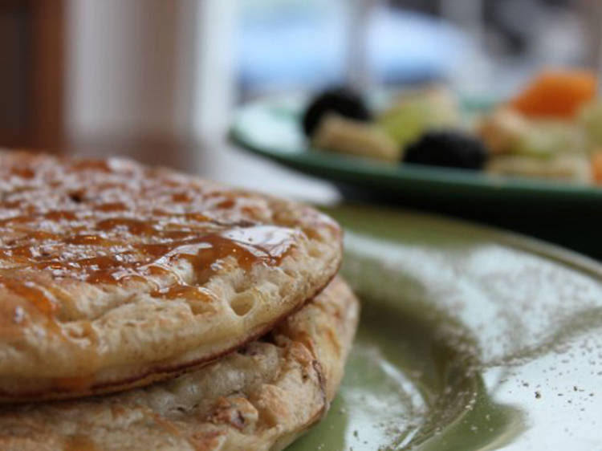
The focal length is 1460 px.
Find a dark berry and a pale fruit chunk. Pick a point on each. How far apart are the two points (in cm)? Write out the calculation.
Dark berry: at (447, 151), depth ~ 42.3 cm
Pale fruit chunk: at (355, 139), depth ~ 43.6 cm
Offset in the image plane ~ 2.7 cm
Depth offset = 43.6 - 42.3 = 1.3 cm
Distance = sqrt(offset in the image plane**2 + depth offset**2) = sqrt(2.7**2 + 1.3**2) = 3.0 cm
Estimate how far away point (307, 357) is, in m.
0.280
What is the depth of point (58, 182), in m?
0.315
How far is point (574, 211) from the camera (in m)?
0.373
